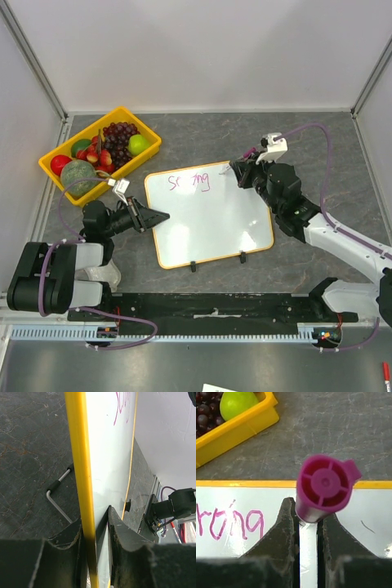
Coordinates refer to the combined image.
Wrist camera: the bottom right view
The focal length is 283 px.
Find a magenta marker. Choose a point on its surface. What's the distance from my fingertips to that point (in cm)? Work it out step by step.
Where the fingertips would meet: at (309, 507), depth ~ 14.9 cm
Magenta marker: at (324, 488), depth ~ 7.5 cm
Forward = object depth - fingertip depth = 7.5 - 14.9 = -7.4 cm
Right of the fingertips ~ 0.5 cm
Down from the fingertips ~ -1.4 cm
Straight-line distance = sqrt(forward**2 + right**2 + down**2) = sqrt((-7.4)**2 + 0.5**2 + (-1.4)**2) = 7.5 cm
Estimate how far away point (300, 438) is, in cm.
48.8
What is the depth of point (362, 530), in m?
0.203
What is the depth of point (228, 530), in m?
0.245
